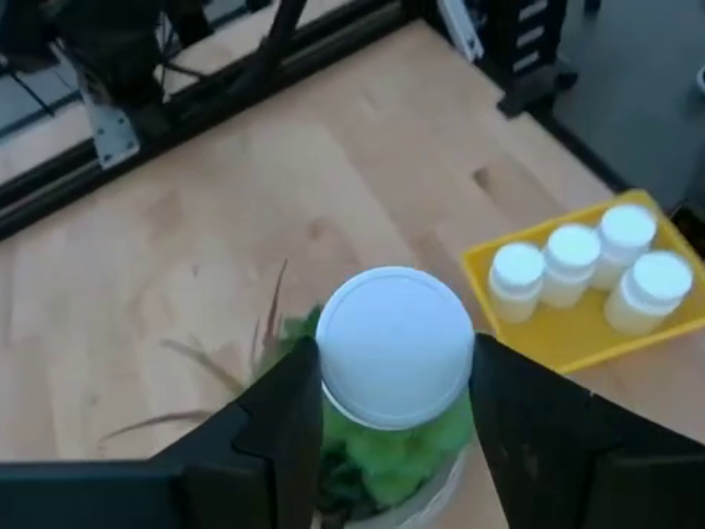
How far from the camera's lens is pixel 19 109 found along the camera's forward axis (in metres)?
2.22

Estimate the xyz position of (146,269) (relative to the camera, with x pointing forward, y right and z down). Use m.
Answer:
(0.510, -0.223, 0.006)

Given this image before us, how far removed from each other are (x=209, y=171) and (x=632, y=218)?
439mm

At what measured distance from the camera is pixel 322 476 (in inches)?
8.80

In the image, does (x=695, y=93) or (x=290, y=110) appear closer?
(x=290, y=110)

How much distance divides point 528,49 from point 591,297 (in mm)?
486

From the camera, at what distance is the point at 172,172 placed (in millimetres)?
574

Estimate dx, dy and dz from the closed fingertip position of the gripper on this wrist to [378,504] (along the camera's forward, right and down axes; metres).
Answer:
(0.128, 0.004, 0.101)

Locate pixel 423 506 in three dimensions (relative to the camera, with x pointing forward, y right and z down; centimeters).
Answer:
(24.3, 3.7, 12.4)

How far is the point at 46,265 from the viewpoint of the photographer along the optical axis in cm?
54.2

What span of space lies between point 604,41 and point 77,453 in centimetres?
194.4

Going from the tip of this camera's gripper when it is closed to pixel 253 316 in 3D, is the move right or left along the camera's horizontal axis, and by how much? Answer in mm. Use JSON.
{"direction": "left", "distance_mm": 104}

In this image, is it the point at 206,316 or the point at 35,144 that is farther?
the point at 35,144

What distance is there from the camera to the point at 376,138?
1.753 feet

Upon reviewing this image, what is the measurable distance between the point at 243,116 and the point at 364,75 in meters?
0.16

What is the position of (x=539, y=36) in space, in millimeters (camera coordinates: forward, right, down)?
(714, 280, -343)

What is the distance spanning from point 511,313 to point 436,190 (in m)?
0.16

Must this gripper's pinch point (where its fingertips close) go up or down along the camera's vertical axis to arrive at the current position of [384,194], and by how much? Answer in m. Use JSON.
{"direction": "up", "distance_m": 0.092}

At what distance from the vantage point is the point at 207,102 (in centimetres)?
59.7

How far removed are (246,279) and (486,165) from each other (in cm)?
27.1

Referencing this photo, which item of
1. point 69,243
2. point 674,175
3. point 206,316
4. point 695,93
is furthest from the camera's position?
point 695,93

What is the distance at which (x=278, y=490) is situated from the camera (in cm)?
6.5

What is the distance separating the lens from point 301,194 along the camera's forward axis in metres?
0.52

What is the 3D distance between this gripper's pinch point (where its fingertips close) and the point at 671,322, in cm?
32.5

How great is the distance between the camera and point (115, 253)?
530mm

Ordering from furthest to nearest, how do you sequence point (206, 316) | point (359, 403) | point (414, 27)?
point (414, 27), point (206, 316), point (359, 403)

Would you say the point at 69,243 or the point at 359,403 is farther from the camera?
the point at 69,243
